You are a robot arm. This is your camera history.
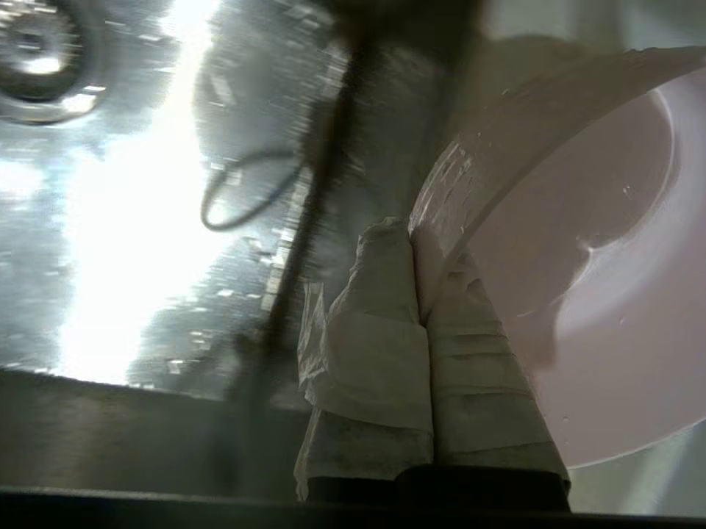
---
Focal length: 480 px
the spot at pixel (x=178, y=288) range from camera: 17 in
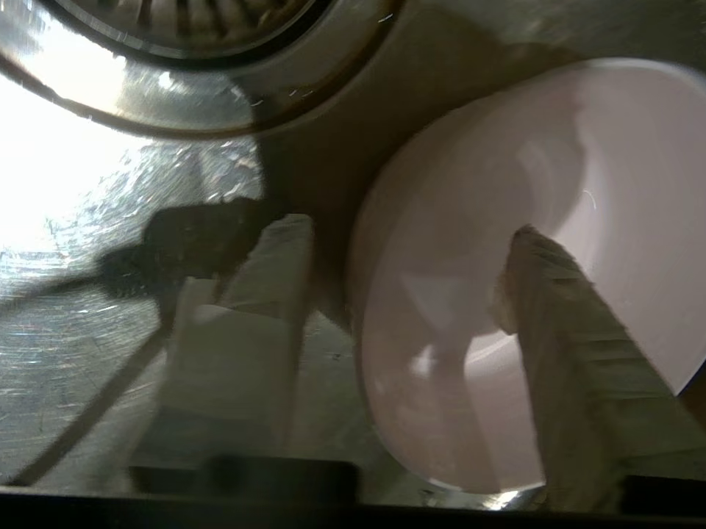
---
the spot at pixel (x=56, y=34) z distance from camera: 4 in
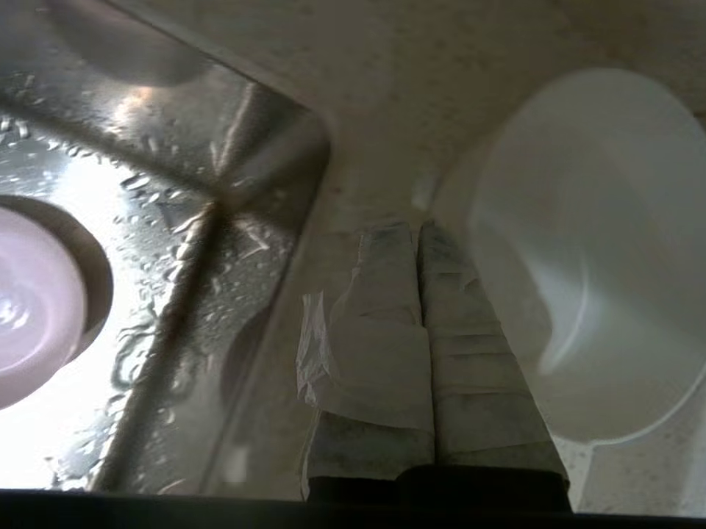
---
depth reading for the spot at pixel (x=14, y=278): 12 in
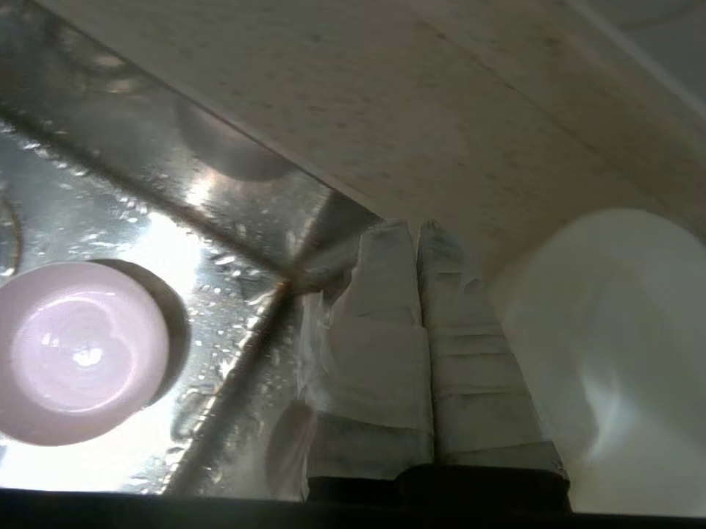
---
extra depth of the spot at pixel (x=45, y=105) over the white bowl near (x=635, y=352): 6 in
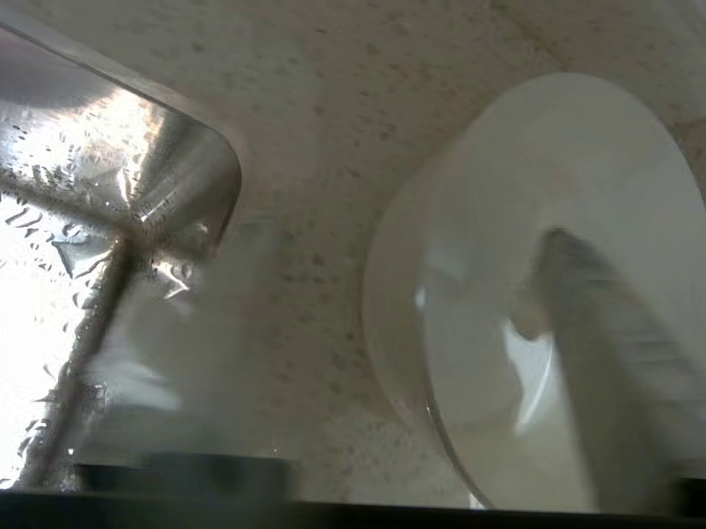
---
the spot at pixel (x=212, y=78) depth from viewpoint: 5 in
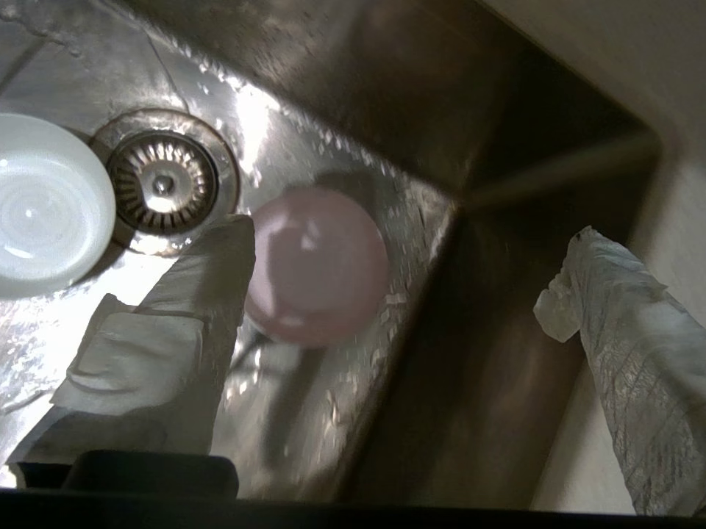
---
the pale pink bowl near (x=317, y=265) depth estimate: 16 in
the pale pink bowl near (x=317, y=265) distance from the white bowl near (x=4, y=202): 9 in
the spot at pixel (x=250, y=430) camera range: 15 in
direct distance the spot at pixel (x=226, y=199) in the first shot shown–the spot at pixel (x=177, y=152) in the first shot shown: 2 in
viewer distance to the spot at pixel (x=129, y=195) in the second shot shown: 5 in
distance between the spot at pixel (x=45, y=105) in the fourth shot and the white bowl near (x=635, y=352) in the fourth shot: 17 in
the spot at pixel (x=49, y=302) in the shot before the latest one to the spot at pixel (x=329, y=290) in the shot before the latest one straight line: 9 in
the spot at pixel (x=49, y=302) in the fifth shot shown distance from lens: 11 in
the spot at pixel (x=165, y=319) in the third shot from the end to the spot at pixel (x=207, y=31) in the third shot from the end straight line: 10 in
